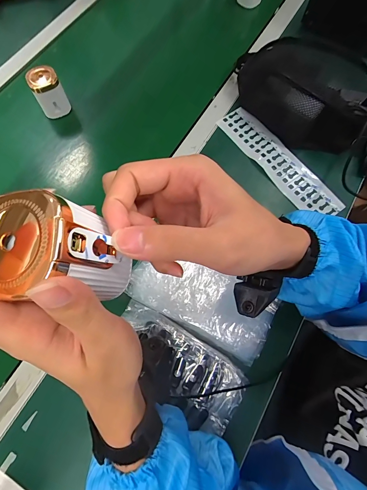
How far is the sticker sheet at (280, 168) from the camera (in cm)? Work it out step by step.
Endpoints: (230, 112), (333, 215)
Actual span: about 28.2 cm
Apparent span = sqrt((333 - 230)^2 + (215 - 112)^2) = 146 px
Focal length: about 270 px
Distance from the camera = focal length * actual span / apparent span = 270 * 28.2 / 146 = 52.2 cm
